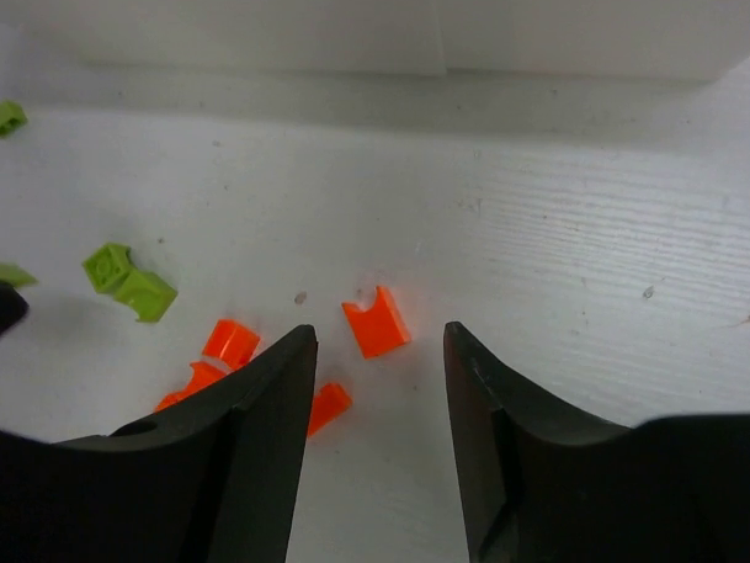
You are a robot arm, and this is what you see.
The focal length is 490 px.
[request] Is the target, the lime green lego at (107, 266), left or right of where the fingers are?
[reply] The lime green lego at (107, 266)? left.
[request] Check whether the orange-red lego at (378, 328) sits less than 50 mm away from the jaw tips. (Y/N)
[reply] Y.
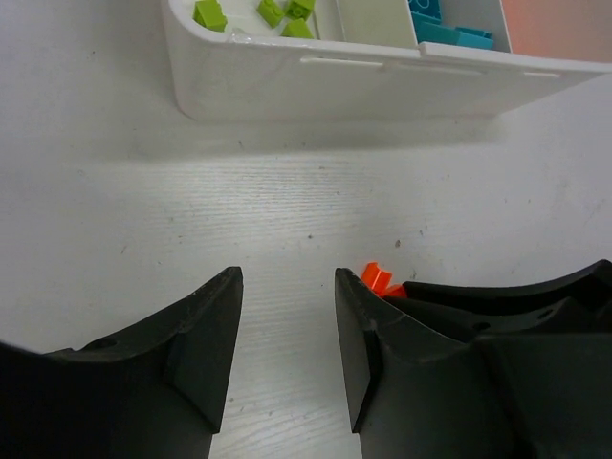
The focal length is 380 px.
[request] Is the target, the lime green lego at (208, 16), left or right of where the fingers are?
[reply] The lime green lego at (208, 16)? left.
